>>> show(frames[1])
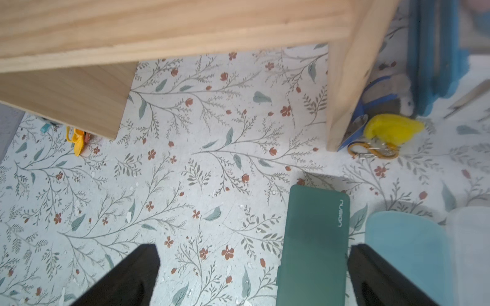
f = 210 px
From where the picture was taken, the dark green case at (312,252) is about 9.1 inches away.
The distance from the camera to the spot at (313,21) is 3.3 inches.
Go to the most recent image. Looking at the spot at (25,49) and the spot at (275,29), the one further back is the spot at (25,49).
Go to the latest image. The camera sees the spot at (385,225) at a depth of 9.0 inches.
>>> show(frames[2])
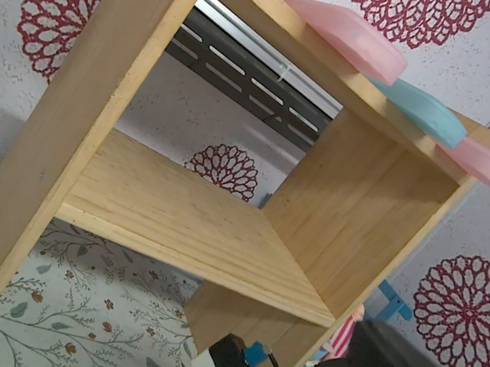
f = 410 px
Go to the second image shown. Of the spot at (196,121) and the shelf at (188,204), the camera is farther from the spot at (196,121).
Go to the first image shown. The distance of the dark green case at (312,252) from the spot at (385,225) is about 3.4 inches.
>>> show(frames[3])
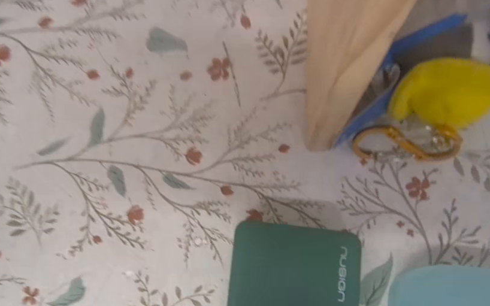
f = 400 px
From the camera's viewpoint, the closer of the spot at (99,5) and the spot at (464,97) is the spot at (464,97).
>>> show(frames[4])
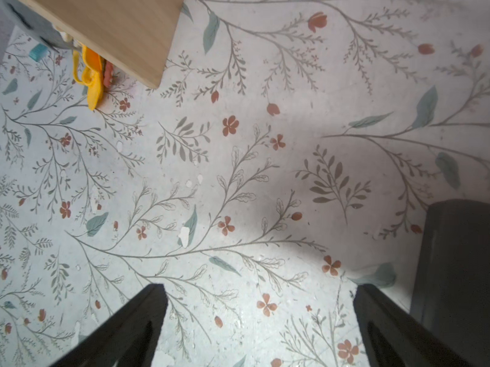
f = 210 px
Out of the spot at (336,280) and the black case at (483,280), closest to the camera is the black case at (483,280).
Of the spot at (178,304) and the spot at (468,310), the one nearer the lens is the spot at (468,310).
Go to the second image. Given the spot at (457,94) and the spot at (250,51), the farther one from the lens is the spot at (457,94).
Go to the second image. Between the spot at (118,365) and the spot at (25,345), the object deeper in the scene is the spot at (118,365).
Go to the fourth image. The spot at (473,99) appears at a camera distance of 4.6 inches.
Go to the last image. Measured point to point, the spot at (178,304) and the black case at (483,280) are 7.9 inches apart.
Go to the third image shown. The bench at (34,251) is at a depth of 9.9 inches.
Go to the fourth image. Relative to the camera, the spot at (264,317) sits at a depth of 6.0 inches.
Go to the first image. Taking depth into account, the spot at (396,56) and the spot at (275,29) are 10.9 inches apart.
